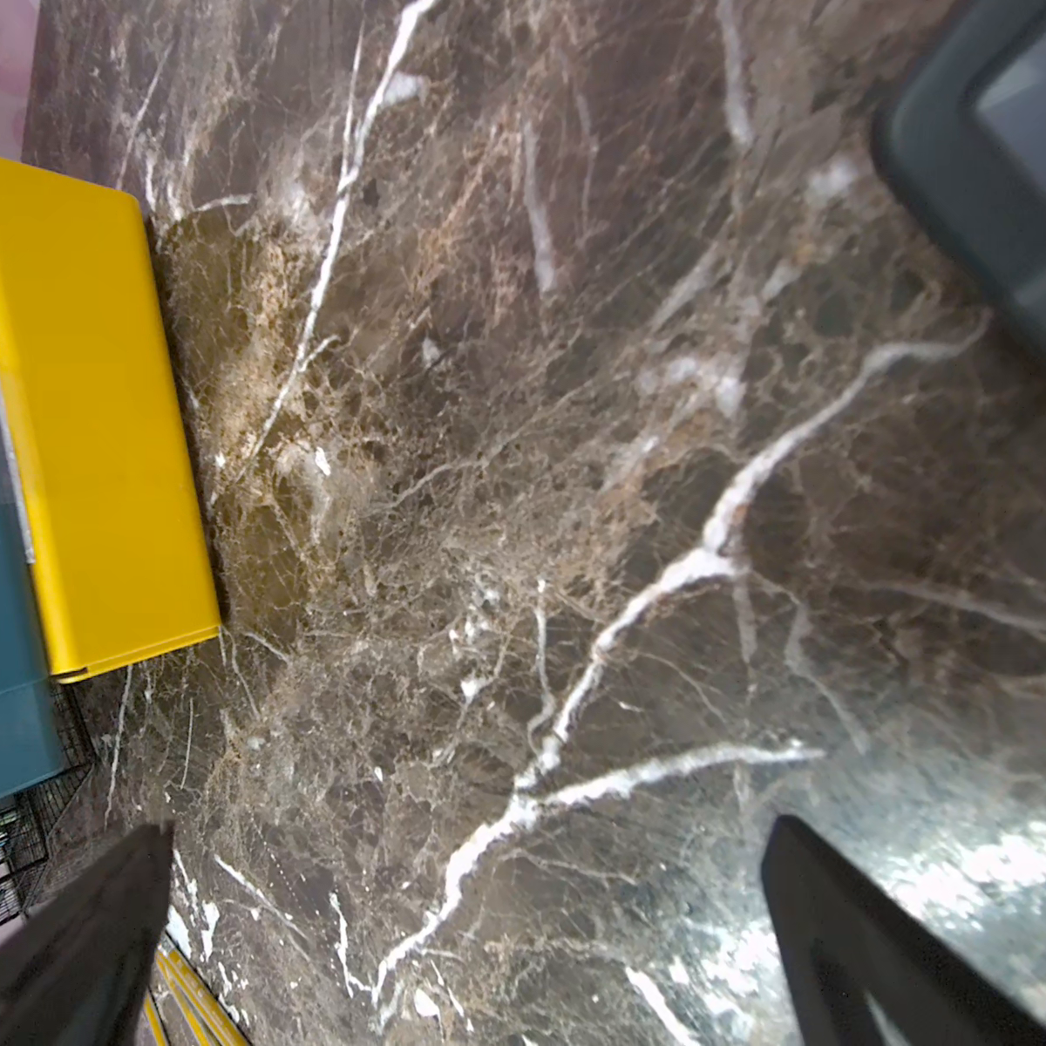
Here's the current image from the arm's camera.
The yellow lowest drawer seen at column 121, row 568 — real length?
a: 15 inches b: 4 inches c: 2 inches d: 8 inches
d
distance from camera to the yellow lowest drawer seen at column 121, row 568?
a: 9 inches b: 6 inches
a
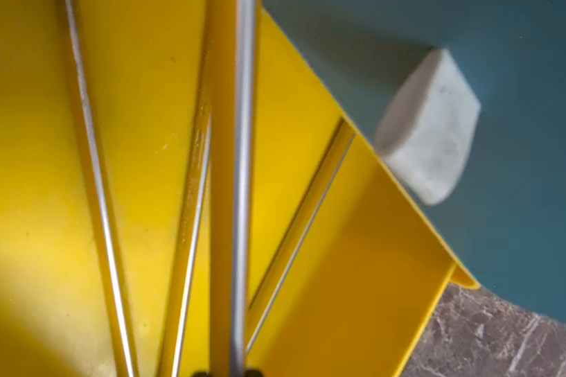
distance from camera to the white eraser seen at column 429, row 123?
a: 8 inches b: 5 inches c: 2 inches d: 3 inches
d
